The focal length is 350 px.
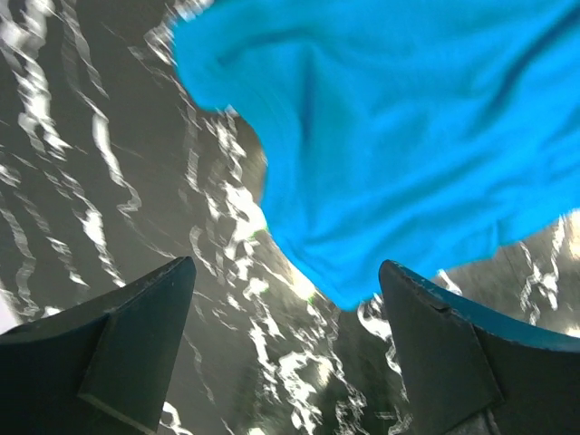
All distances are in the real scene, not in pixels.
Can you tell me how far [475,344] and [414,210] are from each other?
6.24 inches

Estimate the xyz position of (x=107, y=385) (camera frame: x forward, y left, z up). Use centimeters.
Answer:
(7.9, 4.2, -3.7)

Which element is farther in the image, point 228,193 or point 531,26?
point 228,193

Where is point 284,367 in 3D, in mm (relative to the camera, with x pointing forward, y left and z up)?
(306, 6, -128)

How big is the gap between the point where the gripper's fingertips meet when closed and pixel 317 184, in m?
0.096

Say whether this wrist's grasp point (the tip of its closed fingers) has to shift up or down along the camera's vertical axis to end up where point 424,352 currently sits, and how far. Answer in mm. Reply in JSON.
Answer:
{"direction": "down", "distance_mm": 19}

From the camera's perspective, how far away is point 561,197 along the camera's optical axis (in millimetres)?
227

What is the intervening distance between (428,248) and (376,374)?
132mm

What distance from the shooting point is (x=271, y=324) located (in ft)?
0.961

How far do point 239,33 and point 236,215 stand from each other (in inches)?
4.76

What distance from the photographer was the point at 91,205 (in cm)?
27.3

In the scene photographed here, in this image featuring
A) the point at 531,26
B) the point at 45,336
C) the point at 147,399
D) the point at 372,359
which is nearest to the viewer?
the point at 45,336

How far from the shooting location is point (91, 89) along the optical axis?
243mm

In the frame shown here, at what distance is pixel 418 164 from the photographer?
216 millimetres

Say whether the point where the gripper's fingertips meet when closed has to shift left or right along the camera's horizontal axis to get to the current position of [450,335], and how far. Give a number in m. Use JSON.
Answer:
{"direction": "right", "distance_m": 0.041}

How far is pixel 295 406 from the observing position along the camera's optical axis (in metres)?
0.320

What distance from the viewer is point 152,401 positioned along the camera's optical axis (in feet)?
0.344

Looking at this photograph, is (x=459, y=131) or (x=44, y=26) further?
(x=44, y=26)

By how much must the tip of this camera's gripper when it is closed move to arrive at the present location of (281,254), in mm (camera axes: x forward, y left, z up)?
(121, 6, -6)

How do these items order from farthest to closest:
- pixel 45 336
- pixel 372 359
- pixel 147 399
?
pixel 372 359, pixel 147 399, pixel 45 336

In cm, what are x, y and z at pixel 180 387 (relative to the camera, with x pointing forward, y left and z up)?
(32.7, 10.3, -15.5)

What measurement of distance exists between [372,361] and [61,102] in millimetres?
311

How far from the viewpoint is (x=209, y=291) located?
288mm

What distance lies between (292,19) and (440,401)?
209 millimetres

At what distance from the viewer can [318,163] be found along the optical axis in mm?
225

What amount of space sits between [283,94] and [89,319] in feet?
0.563

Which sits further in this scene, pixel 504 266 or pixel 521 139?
pixel 504 266
